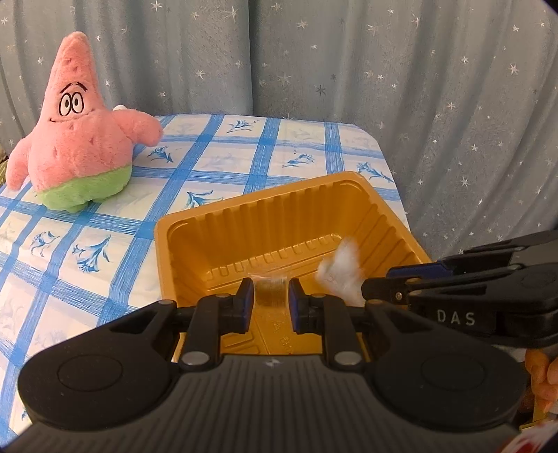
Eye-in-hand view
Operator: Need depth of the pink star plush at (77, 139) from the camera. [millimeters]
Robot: 237 mm
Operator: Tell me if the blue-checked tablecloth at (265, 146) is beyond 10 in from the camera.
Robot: yes
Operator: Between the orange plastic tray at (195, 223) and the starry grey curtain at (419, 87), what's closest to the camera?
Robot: the orange plastic tray
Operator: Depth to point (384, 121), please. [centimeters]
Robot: 52.5 cm
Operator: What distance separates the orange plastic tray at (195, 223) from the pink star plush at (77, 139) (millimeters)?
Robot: 194 mm
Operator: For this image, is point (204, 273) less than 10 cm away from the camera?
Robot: no
